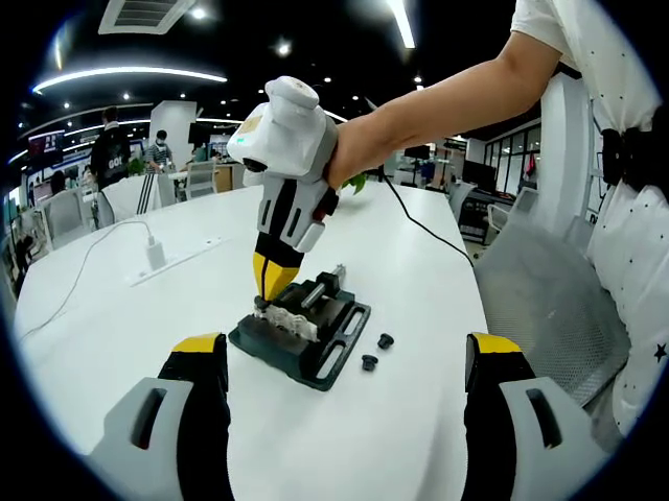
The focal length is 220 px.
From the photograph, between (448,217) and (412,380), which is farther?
(448,217)

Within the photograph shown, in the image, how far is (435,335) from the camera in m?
0.268

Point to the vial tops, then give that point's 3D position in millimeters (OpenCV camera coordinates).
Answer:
(369, 362), at (29, 130, 215)

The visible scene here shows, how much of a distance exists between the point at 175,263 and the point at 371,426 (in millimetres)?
461

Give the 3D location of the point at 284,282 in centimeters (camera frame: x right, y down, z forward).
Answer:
(-5.6, 3.8, 20.7)

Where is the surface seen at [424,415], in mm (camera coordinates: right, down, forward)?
(81, 170, 156)

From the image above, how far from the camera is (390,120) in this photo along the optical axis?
0.578 ft

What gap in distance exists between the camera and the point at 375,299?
346 mm

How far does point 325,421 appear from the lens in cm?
15.3

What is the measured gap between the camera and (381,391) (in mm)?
188

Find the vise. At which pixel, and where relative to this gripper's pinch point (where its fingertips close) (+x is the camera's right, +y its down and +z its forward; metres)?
(313, 335), offset (-0.034, 0.038, 0.100)

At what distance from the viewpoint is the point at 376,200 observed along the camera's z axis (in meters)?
1.134

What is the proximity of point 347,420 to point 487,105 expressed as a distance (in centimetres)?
32.7

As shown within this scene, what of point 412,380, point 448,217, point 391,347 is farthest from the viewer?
point 448,217

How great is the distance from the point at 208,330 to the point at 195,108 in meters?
6.525

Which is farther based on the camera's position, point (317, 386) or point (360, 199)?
point (360, 199)

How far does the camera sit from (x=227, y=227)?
0.612 m

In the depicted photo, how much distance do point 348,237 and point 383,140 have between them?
428 millimetres

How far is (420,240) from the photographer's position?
621mm
